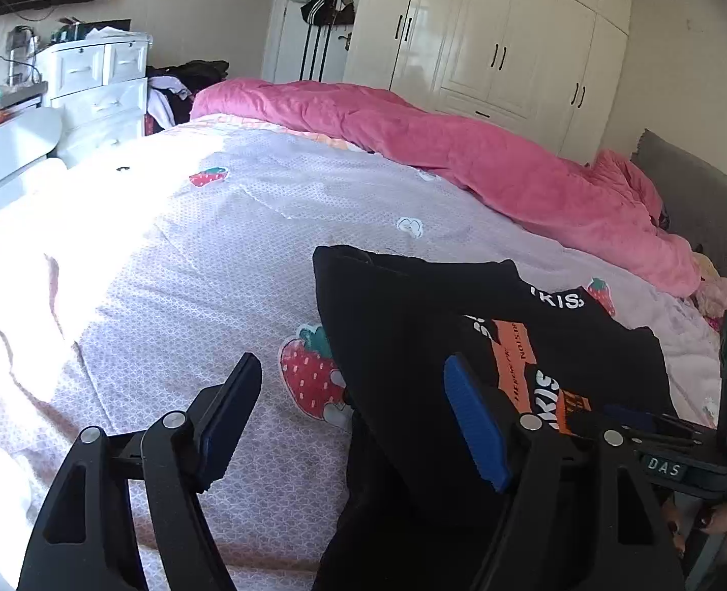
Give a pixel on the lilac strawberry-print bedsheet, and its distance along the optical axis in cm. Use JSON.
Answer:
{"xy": [189, 262], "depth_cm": 23.9}

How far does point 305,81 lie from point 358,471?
4.741 feet

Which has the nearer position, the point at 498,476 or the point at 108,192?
the point at 498,476

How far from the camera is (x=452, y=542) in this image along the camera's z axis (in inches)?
4.39

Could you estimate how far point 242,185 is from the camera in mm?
354

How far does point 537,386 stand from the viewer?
20.2 cm

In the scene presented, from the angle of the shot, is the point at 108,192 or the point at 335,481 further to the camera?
the point at 108,192

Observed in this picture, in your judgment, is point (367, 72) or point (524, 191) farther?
point (367, 72)

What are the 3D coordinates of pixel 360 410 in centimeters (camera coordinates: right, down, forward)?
(-0.1, 5.6, 14.6)

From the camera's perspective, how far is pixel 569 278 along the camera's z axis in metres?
0.380

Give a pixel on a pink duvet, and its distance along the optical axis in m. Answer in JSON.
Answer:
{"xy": [479, 160], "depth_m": 0.524}

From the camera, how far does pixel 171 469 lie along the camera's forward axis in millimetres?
53

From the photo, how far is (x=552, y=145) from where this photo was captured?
2.160 meters

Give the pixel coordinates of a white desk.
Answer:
(1,150)

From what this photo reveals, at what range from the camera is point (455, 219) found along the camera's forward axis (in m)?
0.413

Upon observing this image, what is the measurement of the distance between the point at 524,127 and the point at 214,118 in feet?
8.213

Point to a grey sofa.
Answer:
(707, 211)

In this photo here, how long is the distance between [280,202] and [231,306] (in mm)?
169

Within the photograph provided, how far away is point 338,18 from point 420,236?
3.092 m

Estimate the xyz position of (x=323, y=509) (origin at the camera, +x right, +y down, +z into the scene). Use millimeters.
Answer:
(-19, 107, 129)

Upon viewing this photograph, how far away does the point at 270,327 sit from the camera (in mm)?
216
